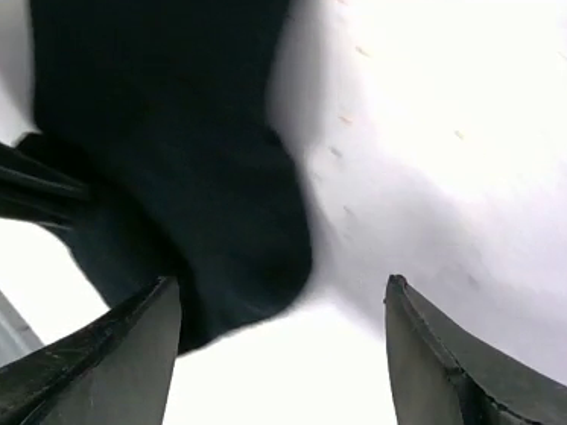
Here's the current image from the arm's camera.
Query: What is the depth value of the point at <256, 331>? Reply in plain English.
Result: The camera's distance to the point at <256, 331> comes out to 20.0 cm.
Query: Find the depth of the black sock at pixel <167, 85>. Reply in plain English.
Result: In this image, the depth of the black sock at pixel <167, 85> is roughly 16.2 cm.
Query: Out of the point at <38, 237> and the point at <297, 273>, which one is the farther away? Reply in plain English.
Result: As for the point at <38, 237> and the point at <297, 273>, the farther away is the point at <38, 237>.
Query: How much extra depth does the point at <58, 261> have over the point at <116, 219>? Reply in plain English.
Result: The point at <58, 261> is more remote from the camera than the point at <116, 219> by 5.4 cm.
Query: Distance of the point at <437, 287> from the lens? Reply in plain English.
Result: The point at <437, 287> lies at roughly 15.2 cm from the camera.
